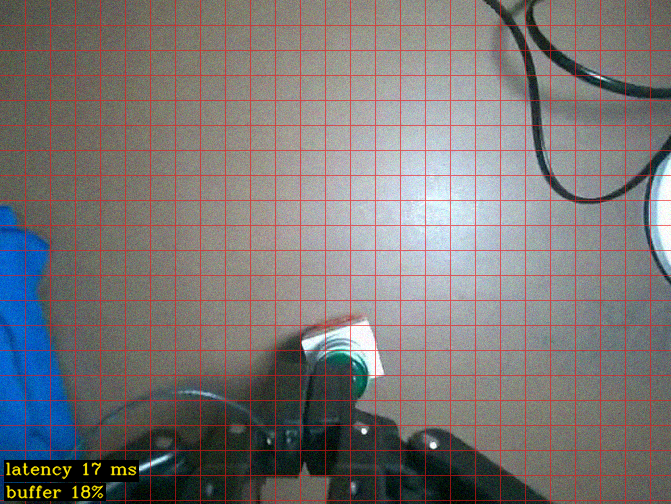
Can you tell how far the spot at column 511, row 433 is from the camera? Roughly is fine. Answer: 0.26 m.
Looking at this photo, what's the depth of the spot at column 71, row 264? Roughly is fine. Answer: 0.26 m.
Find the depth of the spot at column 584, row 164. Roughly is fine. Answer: 0.25 m.
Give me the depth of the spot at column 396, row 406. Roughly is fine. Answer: 0.26 m.
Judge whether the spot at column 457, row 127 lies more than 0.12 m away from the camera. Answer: Yes.
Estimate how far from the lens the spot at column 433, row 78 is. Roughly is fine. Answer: 0.25 m.
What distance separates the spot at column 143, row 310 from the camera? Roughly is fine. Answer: 0.26 m.
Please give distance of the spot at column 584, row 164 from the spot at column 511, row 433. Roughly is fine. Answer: 0.18 m.
